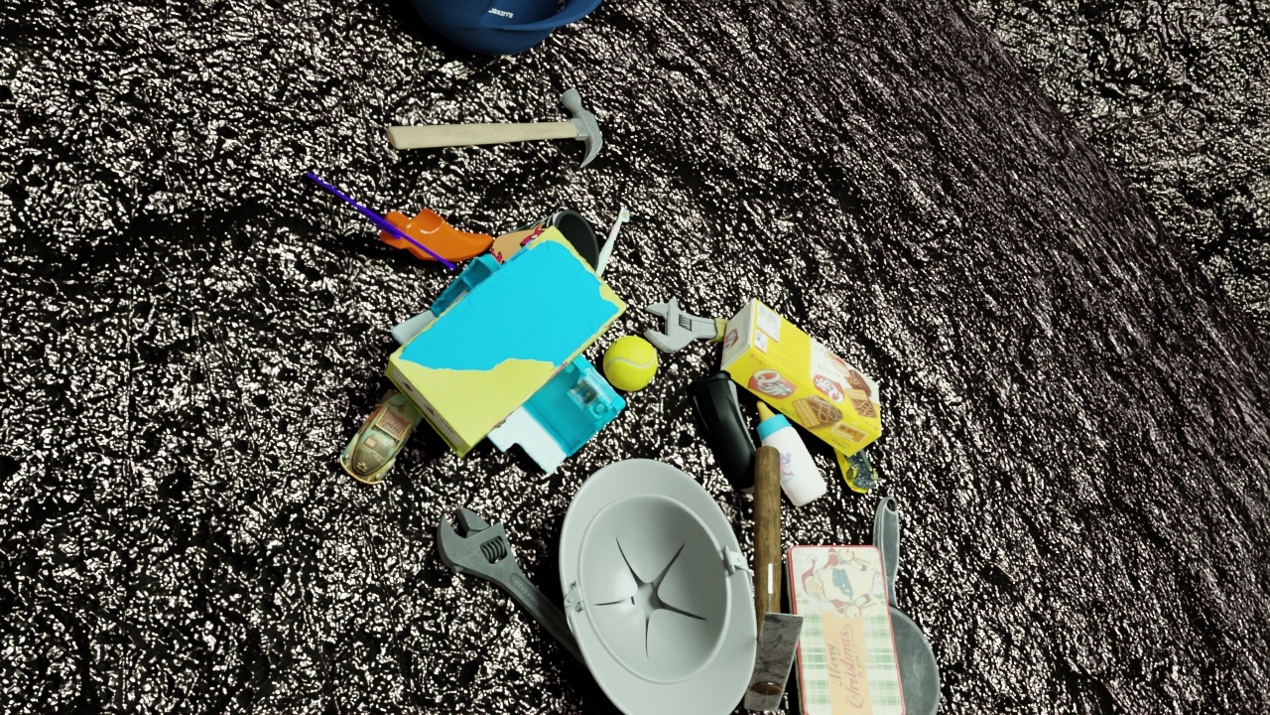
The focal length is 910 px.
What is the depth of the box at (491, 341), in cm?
91.4
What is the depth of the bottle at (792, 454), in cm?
118.9
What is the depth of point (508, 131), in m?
1.188
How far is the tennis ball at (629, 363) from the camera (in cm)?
109.9
